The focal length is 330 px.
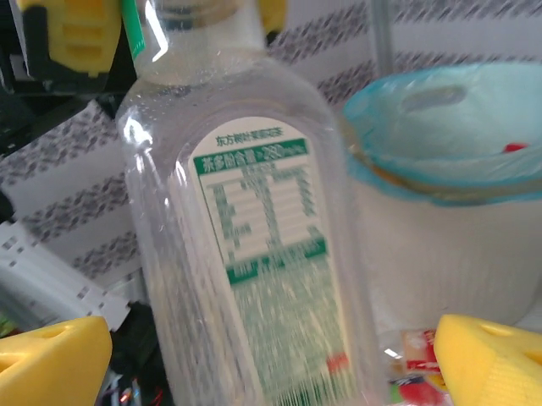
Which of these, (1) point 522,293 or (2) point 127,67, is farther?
(1) point 522,293

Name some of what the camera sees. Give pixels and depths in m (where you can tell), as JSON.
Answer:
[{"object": "bin", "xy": [449, 220], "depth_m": 0.334}, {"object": "clear bottle", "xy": [255, 254]}]

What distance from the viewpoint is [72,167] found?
2.129ft

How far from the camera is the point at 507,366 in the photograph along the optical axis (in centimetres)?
6.7

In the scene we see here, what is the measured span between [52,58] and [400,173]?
0.290 metres

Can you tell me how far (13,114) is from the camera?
0.227 m

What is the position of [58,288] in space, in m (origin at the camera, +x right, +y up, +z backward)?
(-0.269, -0.104, -0.418)

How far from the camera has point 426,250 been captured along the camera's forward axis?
37.7cm

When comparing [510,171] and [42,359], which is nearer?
[42,359]

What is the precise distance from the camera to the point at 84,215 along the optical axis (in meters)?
0.698

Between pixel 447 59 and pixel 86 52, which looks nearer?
pixel 86 52

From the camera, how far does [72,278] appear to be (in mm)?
434

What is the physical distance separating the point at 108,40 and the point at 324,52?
76.4cm

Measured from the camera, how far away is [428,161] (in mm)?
302

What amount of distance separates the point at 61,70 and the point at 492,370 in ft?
0.498

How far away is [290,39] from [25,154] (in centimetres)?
58.1

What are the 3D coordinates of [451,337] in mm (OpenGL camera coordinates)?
(47, -34, -86)

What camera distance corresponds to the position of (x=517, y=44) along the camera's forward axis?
0.577 meters
